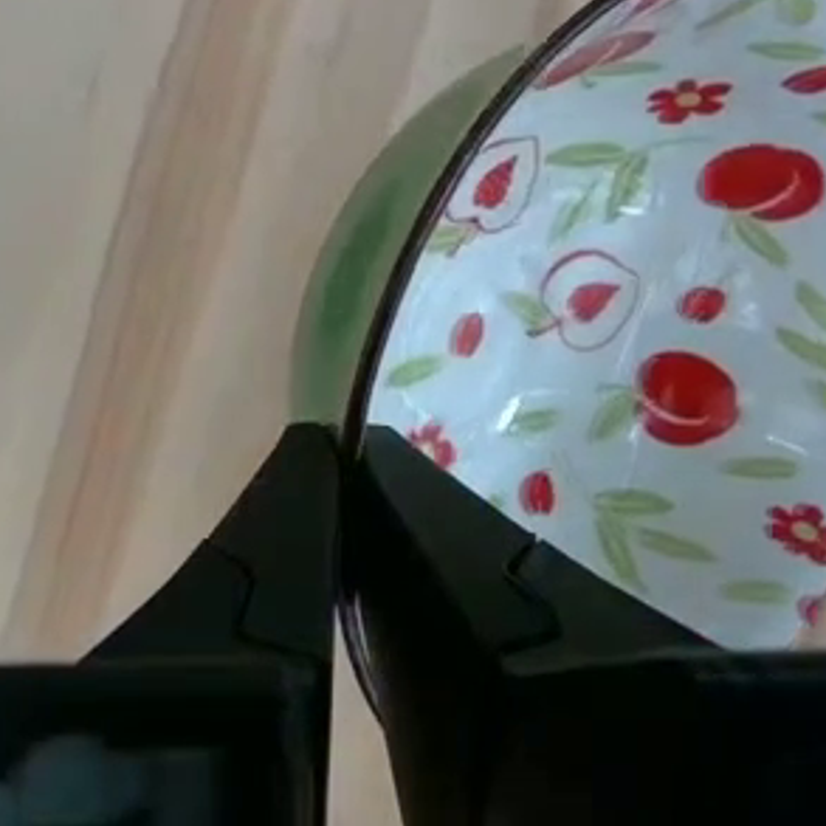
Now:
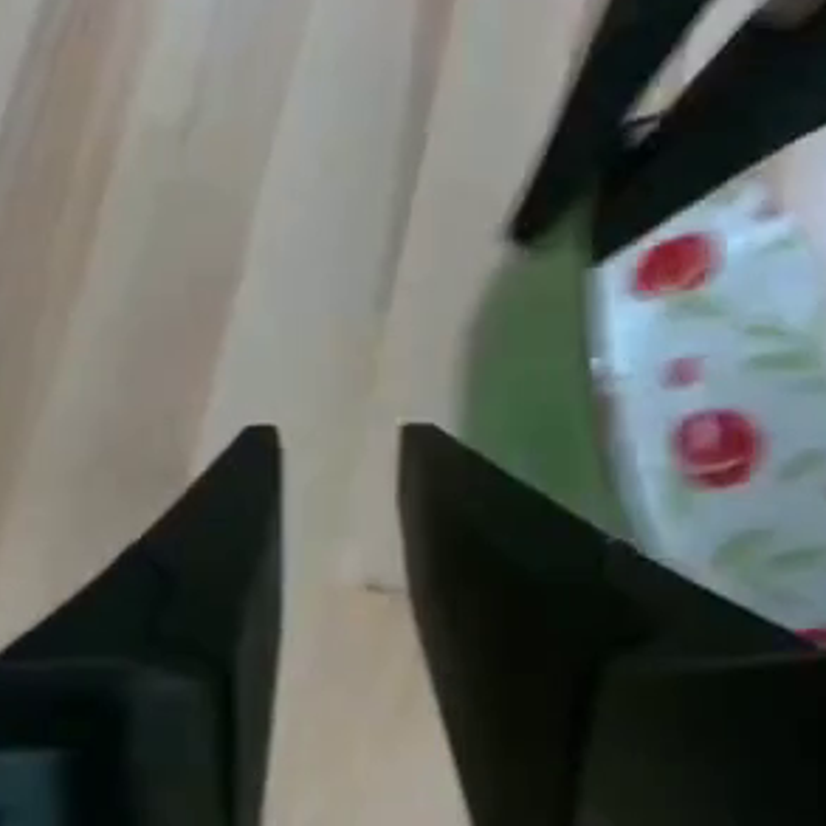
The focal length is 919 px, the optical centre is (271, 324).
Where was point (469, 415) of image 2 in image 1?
hidden
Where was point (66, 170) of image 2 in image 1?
[229, 87]
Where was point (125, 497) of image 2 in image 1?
[277, 380]
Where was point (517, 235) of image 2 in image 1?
moved
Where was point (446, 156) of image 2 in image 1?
hidden
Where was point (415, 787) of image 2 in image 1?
hidden
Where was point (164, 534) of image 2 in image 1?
on the gripper
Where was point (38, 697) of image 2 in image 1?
on the gripper
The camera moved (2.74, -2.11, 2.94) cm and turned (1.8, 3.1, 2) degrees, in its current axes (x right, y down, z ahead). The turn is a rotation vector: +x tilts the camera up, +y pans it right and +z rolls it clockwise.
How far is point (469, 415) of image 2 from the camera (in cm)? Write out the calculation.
In image 1: hidden, so can't triangulate
Depth by eye ≈ 27.7 cm
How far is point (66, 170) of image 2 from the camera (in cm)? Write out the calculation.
In image 1: (229, 87)
Lens distortion: small
Corrected for the turn = (229, 87) rotated by (-1.8, -3.1, -2) degrees = (172, 119)
Shift in x = 172 − 66 = 106 px
Pixels from centre = 172 − 271 = -99 px
Depth = (focal length × move right − pixels from centre × move ahead) / shift = (919 × 2.74 − (-99) × 2.94) / 106 = (2518.06 − (-291.06)) / 106 = 2809.12 / 106 = 26.5 cm
